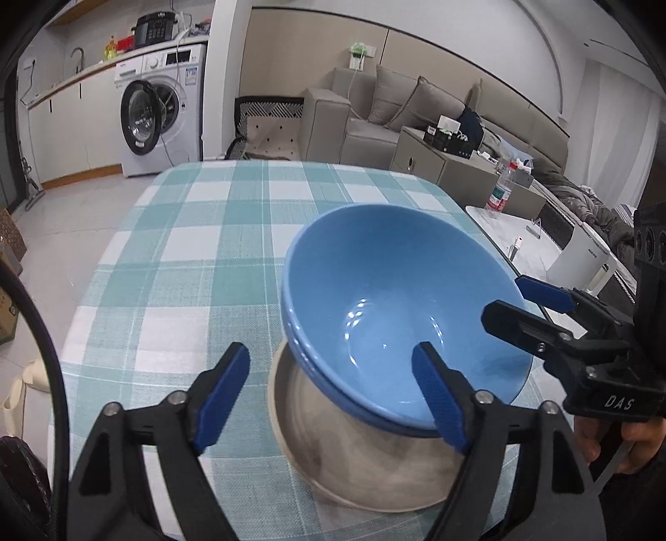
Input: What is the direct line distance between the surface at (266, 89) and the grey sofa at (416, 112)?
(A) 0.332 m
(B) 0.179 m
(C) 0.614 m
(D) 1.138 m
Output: (D) 1.138 m
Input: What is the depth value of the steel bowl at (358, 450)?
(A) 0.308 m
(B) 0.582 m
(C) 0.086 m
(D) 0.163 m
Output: (D) 0.163 m
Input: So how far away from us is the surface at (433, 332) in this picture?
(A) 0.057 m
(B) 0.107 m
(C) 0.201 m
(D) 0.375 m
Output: (C) 0.201 m
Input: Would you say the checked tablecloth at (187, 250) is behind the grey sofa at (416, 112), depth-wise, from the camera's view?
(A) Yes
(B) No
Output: (B) No
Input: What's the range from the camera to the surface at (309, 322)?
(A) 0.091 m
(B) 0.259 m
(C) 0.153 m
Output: (C) 0.153 m
